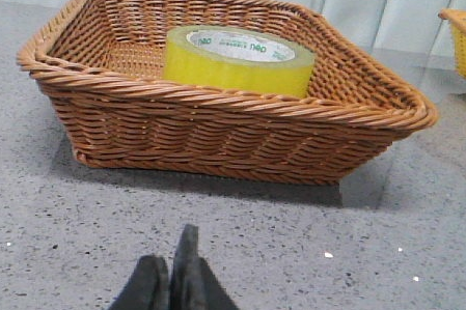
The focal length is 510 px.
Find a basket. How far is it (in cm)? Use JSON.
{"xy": [246, 140], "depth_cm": 29.0}
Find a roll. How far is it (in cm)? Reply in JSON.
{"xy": [204, 55], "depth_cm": 33.9}
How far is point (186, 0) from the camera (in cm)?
55.7
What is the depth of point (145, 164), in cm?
31.3
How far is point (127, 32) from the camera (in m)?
0.556
